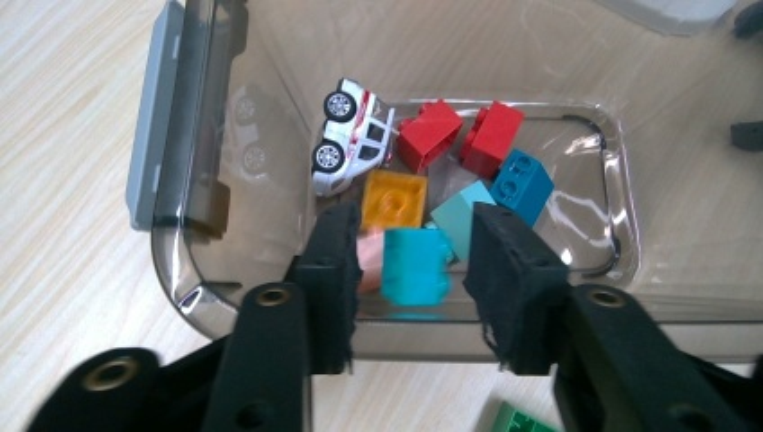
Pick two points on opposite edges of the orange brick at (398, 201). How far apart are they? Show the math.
Real size ≈ 3.3 cm
Endpoints: (362, 199), (425, 204)
Size in the image = √((425 - 362)² + (204 - 199)²) = 63 px
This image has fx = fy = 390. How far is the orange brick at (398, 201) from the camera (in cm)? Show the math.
Distance = focal length × real size / size in the image = 390 × 3.3 / 63 = 20.4 cm
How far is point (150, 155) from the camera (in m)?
0.134
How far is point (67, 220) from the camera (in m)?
0.246
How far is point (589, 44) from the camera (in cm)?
26.8
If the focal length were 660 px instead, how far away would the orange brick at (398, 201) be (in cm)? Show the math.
Distance = focal length × real size / size in the image = 660 × 3.3 / 63 = 34.6 cm
